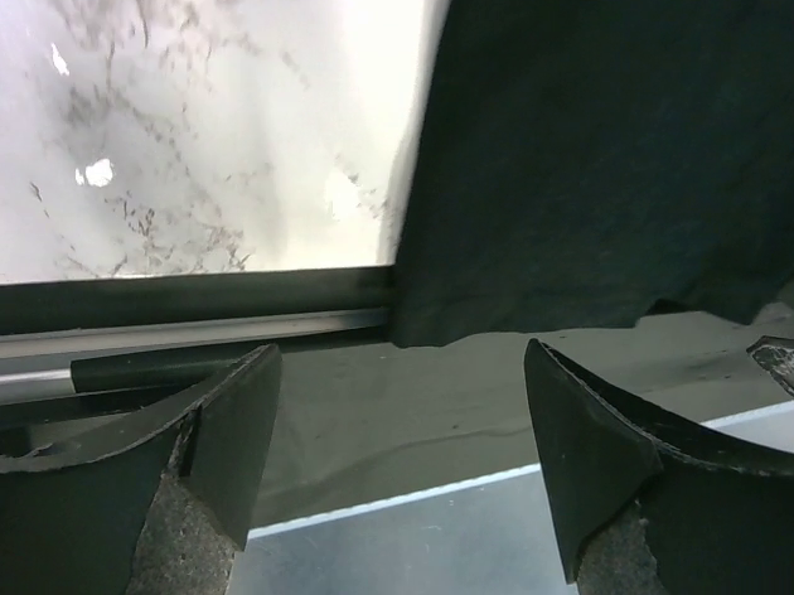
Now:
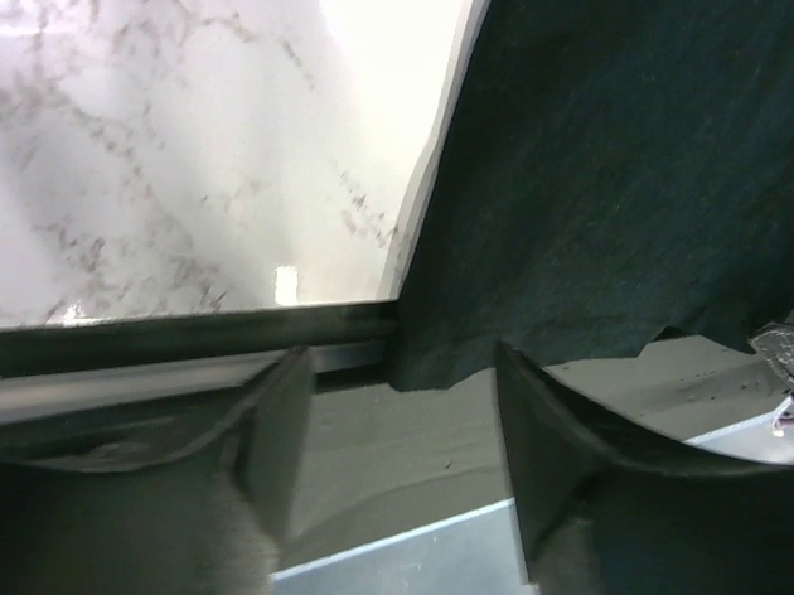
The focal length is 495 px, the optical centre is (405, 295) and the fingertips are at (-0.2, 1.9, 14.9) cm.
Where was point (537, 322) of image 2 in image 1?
[524, 289]
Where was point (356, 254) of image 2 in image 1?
[353, 223]
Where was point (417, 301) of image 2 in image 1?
[409, 265]
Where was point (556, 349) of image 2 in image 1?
[548, 317]
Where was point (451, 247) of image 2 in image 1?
[434, 217]
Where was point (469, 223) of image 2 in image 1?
[449, 197]
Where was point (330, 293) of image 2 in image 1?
[335, 257]
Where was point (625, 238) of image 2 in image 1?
[600, 211]
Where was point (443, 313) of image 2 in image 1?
[434, 277]
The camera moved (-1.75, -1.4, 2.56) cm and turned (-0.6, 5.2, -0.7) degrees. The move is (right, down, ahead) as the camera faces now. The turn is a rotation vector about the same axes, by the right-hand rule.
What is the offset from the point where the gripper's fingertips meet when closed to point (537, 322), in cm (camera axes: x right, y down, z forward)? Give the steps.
In image 1: (524, 289)
Lens distortion: small
Corrected for the turn = (524, 289) rotated by (0.6, -5.2, 0.7) degrees = (477, 285)
Parallax in x = 477 − 537 = -60 px
Pixels from centre = 477 − 405 = 72 px
Depth = (focal length × move right − pixels from centre × move ahead) / parallax = (495 × (-1.75) − 72 × 2.56) / (-60) = (-866.25 − 184.32) / (-60) = -1050.57 / (-60) = 17.5 cm
Right of the camera = (x − centre x) × depth / focal length = (537 − 405) × 17.5 / 495 = 4.7 cm
Down from the camera = (y − centre y) × depth / focal length = (322 − 295) × 17.5 / 495 = 1.0 cm
Offset = (right, down, depth) − fingertips = (4.7, 1.0, 17.5) − (-0.2, 1.9, 14.9) = (4.9, -0.9, 2.6) cm
Is that point where the fingertips would close? no
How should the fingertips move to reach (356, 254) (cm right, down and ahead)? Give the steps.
In image 1: (353, 223)
Lens distortion: small
Corrected for the turn = (353, 223) rotated by (0.6, -5.2, 0.7) degrees = (308, 216)
Parallax in x = 308 − 356 = -48 px
Pixels from centre = 308 − 405 = -97 px
Depth = (focal length × move right − pixels from centre × move ahead) / parallax = (495 × (-1.75) − (-97) × 2.56) / (-48) = (-866.25 − (-248.32)) / (-48) = -617.93 / (-48) = 12.9 cm
Right of the camera = (x − centre x) × depth / focal length = (356 − 405) × 12.9 / 495 = -1.3 cm
Down from the camera = (y − centre y) × depth / focal length = (254 − 295) × 12.9 / 495 = -1.1 cm
Offset = (right, down, depth) − fingertips = (-1.3, -1.1, 12.9) − (-0.2, 1.9, 14.9) = (-1.1, -3.0, -2.0) cm
Is that point where the fingertips would close? no
